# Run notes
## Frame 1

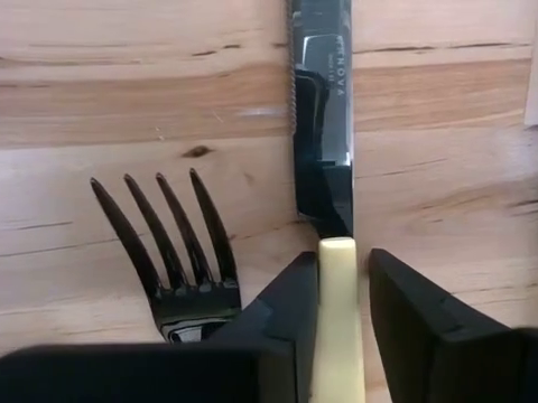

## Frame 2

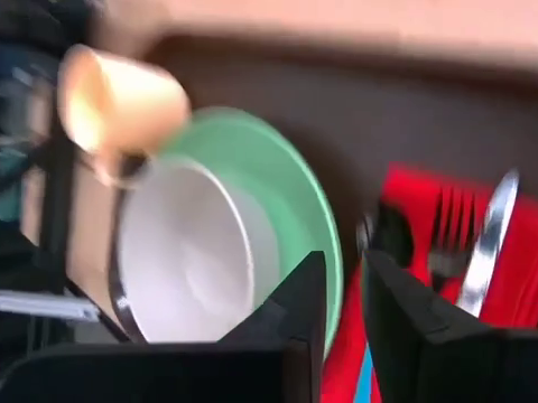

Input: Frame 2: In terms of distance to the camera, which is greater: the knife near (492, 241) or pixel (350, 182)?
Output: pixel (350, 182)
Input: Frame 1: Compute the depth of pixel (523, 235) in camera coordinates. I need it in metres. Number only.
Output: 0.099
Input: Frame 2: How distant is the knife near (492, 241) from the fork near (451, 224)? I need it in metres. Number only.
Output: 0.026
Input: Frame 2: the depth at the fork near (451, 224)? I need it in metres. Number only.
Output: 0.216
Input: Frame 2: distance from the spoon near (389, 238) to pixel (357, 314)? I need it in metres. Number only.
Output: 0.069
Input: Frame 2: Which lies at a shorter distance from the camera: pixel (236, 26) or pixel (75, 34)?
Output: pixel (236, 26)
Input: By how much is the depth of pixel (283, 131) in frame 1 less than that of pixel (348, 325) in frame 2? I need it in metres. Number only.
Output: 0.176
